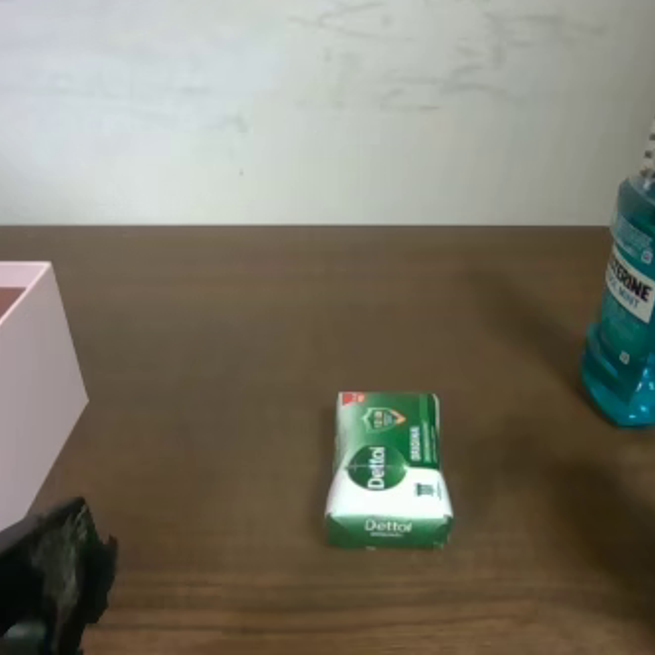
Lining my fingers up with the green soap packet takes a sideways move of 1.0 centimeters left.
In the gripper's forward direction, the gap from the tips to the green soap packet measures 15.4 centimeters.
